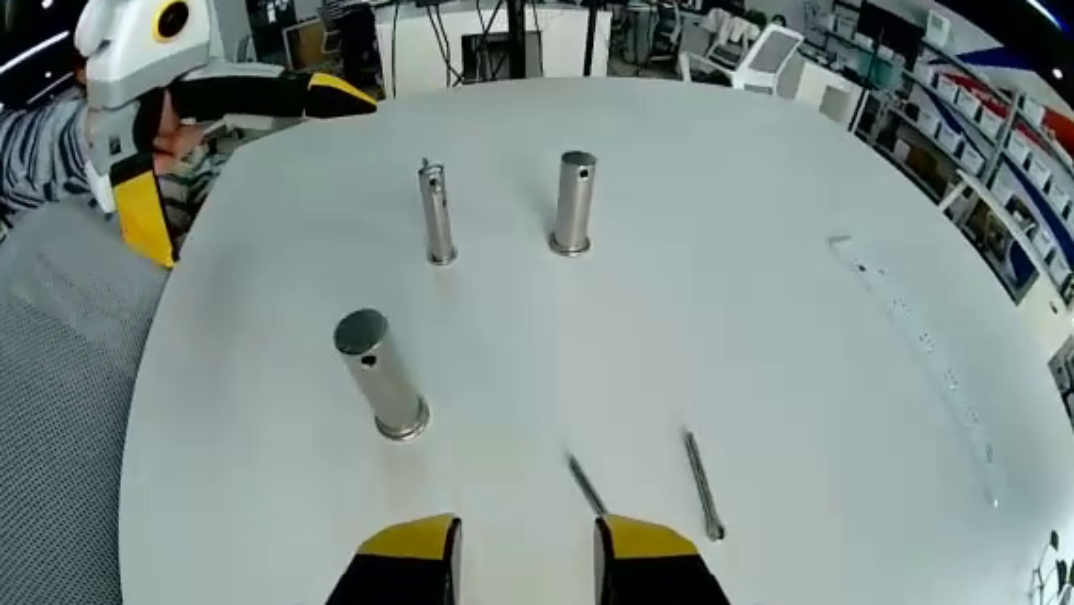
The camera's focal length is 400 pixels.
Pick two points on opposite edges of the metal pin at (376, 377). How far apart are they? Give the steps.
Real span ≈ 1.8 cm
Endpoints: (358, 386), (403, 365)
Span in pixels = √((403 − 358)² + (386 − 365)²) = 50 px
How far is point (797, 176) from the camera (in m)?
0.35
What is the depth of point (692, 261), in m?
0.24
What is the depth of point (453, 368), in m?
0.19
